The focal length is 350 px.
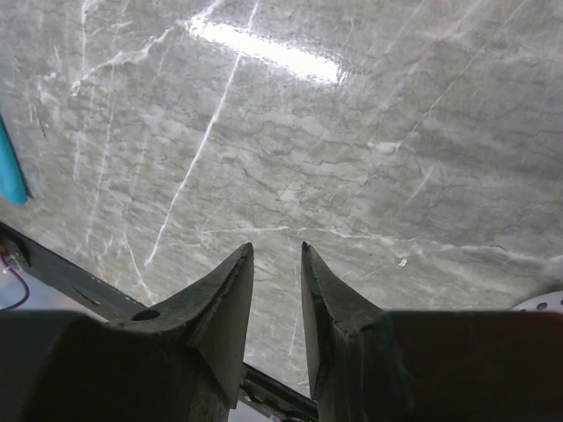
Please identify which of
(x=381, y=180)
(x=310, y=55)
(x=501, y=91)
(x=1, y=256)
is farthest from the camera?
(x=1, y=256)

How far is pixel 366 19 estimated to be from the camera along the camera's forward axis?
0.499ft

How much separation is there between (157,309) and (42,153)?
0.355 metres

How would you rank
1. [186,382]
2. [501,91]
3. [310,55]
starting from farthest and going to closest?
[310,55] → [501,91] → [186,382]

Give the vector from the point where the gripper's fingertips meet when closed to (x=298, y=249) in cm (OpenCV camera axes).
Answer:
(1.3, 1.2, 11.5)

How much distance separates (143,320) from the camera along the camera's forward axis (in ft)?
0.233

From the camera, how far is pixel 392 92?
0.166m

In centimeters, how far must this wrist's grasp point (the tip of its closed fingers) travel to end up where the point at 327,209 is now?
8.6

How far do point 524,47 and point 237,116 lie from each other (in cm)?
14.8

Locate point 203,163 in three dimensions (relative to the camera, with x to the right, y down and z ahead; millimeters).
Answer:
(-62, -33, 254)

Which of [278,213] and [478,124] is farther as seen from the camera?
[278,213]

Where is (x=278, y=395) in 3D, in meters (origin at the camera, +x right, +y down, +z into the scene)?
(-0.013, 0.239, 0.442)

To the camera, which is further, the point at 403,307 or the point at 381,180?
the point at 403,307

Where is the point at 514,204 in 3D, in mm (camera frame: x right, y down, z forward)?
(113, -2, 172)

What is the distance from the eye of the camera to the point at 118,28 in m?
0.214

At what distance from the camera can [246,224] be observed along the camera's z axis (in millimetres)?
273

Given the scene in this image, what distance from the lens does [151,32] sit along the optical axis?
0.205 meters

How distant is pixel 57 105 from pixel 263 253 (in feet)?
0.703

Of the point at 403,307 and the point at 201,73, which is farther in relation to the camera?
the point at 403,307

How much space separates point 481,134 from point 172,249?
0.290m

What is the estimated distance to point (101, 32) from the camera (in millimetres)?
222

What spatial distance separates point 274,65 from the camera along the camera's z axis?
18.4 cm

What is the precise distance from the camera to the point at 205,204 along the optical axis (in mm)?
281

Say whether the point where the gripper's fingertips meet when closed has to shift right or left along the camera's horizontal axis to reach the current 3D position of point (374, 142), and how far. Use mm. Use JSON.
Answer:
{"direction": "right", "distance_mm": 51}

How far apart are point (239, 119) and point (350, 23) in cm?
8.8

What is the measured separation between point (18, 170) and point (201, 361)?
0.448 metres

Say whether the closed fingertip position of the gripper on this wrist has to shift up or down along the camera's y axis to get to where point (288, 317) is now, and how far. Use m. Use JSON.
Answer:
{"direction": "down", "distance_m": 0.085}
